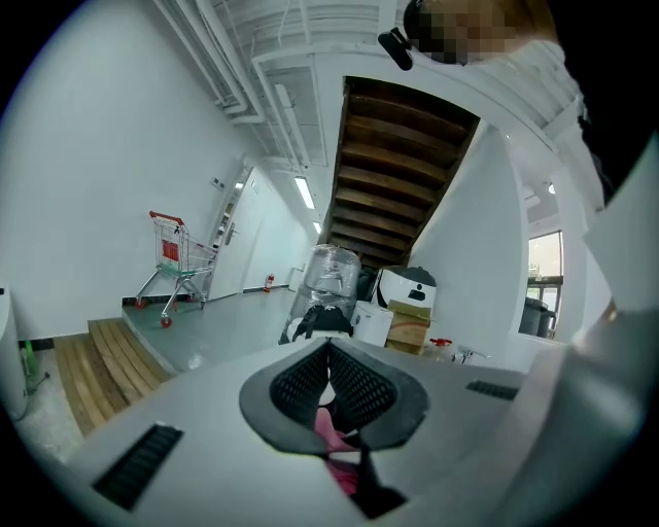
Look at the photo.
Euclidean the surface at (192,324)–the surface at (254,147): 2.41 meters.
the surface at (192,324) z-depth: 1.12 meters.
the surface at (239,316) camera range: 1.74 meters.
